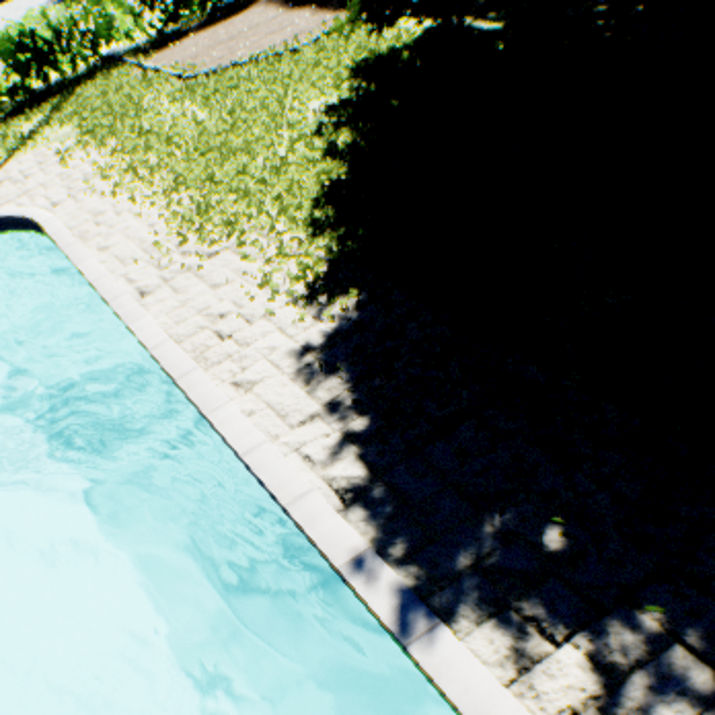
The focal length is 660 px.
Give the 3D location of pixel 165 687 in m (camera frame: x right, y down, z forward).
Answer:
(-2.19, 3.78, 6.79)

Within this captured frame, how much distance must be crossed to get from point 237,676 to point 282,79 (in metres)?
12.4

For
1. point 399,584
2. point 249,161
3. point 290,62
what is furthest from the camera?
point 290,62

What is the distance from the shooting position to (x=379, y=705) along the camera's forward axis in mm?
6227

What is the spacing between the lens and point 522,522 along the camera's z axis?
4.97 meters

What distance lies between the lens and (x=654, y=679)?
3.92 metres

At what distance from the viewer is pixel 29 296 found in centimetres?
1412

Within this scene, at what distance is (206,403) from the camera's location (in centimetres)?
678

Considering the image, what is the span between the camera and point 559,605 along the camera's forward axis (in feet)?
14.4

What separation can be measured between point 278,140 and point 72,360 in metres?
6.24

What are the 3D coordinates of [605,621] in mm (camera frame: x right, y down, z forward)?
(1571, 1717, 4255)

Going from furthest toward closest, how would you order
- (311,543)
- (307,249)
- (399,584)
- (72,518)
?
(72,518), (307,249), (311,543), (399,584)

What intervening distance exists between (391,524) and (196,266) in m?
5.57

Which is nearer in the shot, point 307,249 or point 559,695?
point 559,695

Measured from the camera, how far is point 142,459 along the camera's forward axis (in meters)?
10.4

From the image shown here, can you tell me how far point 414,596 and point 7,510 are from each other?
8.38 meters

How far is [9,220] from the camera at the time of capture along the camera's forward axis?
12942 mm

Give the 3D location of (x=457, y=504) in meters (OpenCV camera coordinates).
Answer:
(0.76, 1.18, 5.21)

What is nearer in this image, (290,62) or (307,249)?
(307,249)

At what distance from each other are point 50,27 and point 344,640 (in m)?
19.9

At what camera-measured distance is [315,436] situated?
613 cm

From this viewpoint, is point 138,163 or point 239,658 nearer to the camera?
point 239,658

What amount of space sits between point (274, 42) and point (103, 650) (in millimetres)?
15405
